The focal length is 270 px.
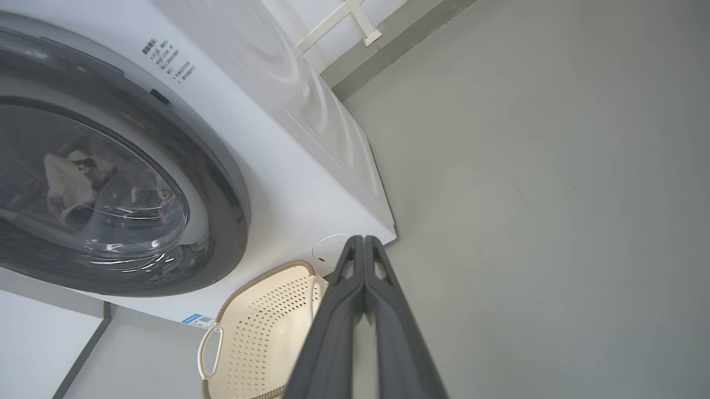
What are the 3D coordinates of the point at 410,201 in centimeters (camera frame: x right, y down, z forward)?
(12.0, 0.8, 57.8)

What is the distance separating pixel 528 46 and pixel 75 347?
2091mm

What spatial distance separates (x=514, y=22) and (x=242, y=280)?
0.921 metres

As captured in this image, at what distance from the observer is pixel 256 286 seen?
1.819 ft

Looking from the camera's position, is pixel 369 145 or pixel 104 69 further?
pixel 369 145

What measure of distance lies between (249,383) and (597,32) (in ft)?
3.229

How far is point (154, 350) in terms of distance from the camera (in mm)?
892

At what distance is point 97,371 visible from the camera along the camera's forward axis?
1.118 metres

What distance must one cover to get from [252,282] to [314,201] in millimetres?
252

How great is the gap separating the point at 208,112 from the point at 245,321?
1.511 feet

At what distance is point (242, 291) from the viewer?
0.561 metres

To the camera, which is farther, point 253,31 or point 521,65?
point 521,65

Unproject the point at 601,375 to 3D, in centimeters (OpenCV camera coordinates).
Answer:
(25.8, 18.5, 26.7)

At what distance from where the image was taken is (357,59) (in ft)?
3.207

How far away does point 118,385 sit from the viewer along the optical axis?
3.035 feet

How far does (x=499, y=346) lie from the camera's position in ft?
1.114

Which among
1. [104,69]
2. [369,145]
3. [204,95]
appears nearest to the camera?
[104,69]

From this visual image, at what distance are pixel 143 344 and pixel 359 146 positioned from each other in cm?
108.2

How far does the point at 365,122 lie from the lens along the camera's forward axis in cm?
87.9

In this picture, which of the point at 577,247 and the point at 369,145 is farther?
the point at 369,145

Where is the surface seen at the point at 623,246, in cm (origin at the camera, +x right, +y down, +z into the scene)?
(32.8, 5.9, 31.7)

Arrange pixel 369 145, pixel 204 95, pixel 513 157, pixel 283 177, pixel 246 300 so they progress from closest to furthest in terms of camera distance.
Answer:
pixel 204 95, pixel 283 177, pixel 513 157, pixel 246 300, pixel 369 145

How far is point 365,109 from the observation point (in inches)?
36.68
